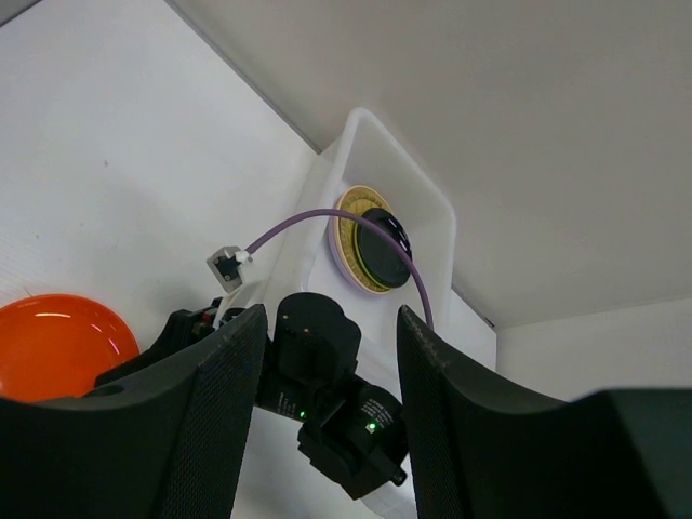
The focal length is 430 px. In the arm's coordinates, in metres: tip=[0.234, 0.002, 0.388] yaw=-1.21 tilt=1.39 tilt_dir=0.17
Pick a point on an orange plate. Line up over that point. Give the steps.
Orange plate: pixel (61, 340)
Where the gripper would land: (41, 396)
Gap right in the picture ≈ 0.000 m
Gap up in the picture ≈ 0.052 m
Picture right, in the arm's axes = (cos(yaw), sin(yaw)) = (cos(-1.21), sin(-1.21)) = (0.353, -0.936)
Picture up, in the arm's axes = (-sin(yaw), cos(yaw)) = (0.936, 0.353)
Move = gap right × picture right + gap up × picture up = 0.000 × (0.353, -0.936) + 0.052 × (0.936, 0.353) = (0.049, 0.018) m
New position = tip + move = (0.234, 0.002) + (0.049, 0.018) = (0.283, 0.020) m
Distance to move = √(0.049² + 0.018²) = 0.052 m
Lined up before moving (within 0.02 m)? 0.052 ≥ 0.02, so no
